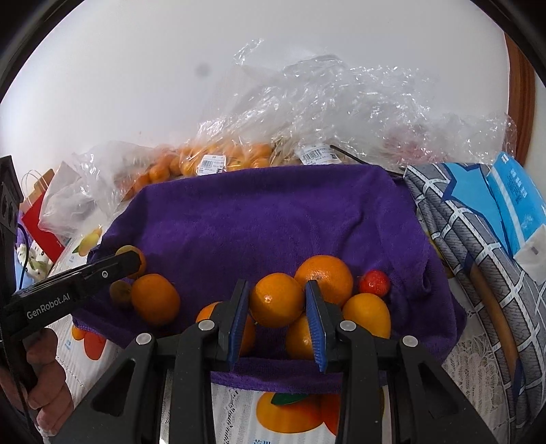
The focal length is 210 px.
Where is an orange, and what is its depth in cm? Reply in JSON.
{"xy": [332, 275], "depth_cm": 12.9}
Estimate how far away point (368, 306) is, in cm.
11.1
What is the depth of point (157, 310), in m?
0.130
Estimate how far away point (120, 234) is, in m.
0.207
